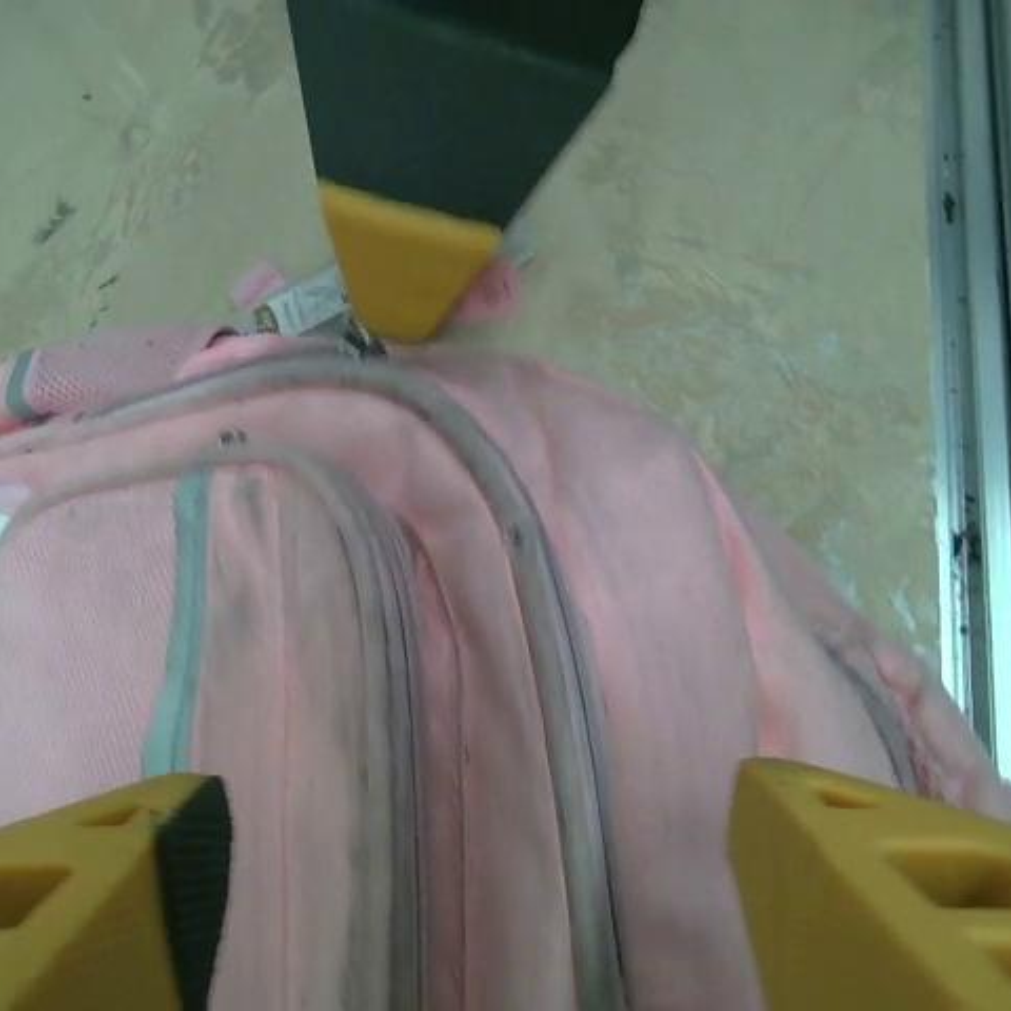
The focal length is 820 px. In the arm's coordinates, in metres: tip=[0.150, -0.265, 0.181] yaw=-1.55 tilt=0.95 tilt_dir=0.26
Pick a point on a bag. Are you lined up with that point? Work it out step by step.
Bag: pixel (477, 641)
Where the gripper would land if it went straight down: (564, 834)
Offset right in the picture ≈ -0.014 m
Offset up in the picture ≈ 0.034 m
Picture right, in the arm's axes = (cos(yaw), sin(yaw)) = (cos(-1.55), sin(-1.55)) = (0.021, -1.000)
Picture up, in the arm's axes = (-sin(yaw), cos(yaw)) = (1.000, 0.021)
Move = offset right * picture right + offset up * picture up = -0.014 * (0.021, -1.000) + 0.034 * (1.000, 0.021) = (0.034, 0.015) m
New position = tip + move = (0.150, -0.265) + (0.034, 0.015) = (0.184, -0.250) m
Length of the move = sqrt(0.034^2 + 0.015^2) = 0.037 m
Lined up (within 0.02 m)? 0.037 >= 0.02, so no
